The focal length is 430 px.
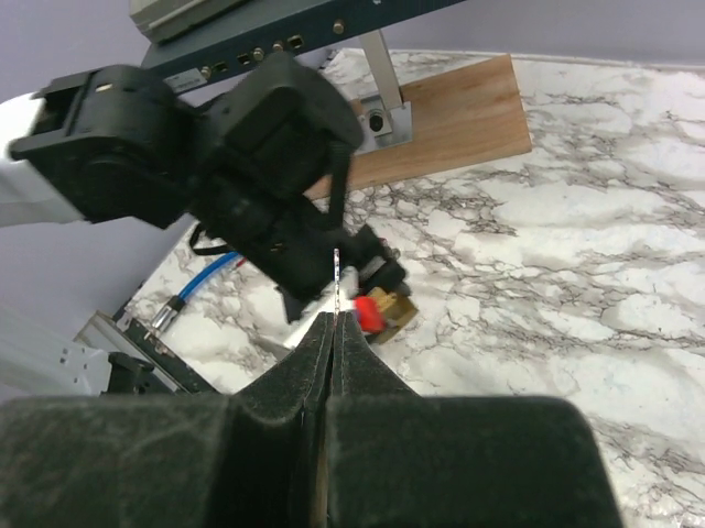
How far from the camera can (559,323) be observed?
0.478 meters

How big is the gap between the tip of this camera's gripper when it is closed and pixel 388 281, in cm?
15.4

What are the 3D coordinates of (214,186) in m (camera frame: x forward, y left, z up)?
(0.264, 0.086, 0.049)

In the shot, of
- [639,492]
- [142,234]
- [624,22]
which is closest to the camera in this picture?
[639,492]

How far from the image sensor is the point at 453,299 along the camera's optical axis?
0.542m

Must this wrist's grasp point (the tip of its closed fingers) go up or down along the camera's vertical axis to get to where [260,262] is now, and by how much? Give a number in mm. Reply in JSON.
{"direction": "up", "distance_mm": 22}

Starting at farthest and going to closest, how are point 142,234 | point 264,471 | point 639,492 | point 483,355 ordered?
point 142,234 > point 483,355 > point 639,492 > point 264,471

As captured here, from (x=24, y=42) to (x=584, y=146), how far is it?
0.776 metres

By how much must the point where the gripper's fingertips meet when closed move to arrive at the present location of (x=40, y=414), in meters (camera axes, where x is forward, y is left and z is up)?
(-0.116, 0.019, 0.008)

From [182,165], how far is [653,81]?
65.9 centimetres

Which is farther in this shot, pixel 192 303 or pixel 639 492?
pixel 192 303

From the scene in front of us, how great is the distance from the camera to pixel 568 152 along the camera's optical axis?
1.939 feet

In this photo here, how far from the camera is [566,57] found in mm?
686

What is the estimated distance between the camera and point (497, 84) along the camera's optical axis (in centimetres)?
69.2

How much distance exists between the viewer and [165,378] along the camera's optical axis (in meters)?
0.648

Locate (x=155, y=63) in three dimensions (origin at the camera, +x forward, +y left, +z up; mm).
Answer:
(480, 224, 228)

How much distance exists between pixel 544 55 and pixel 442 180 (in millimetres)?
294

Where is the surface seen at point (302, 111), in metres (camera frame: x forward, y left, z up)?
(0.232, 0.029, 0.083)

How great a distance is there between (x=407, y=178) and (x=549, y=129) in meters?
0.217

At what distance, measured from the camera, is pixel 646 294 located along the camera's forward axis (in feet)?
1.514

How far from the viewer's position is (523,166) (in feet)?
1.992

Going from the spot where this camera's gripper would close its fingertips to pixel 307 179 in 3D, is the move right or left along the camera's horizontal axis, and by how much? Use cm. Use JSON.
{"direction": "left", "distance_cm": 2.2}

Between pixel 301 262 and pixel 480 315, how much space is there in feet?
0.966

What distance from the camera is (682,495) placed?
0.368m

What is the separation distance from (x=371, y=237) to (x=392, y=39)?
0.676m

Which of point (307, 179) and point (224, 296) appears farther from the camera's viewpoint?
point (224, 296)

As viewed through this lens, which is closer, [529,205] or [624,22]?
[529,205]
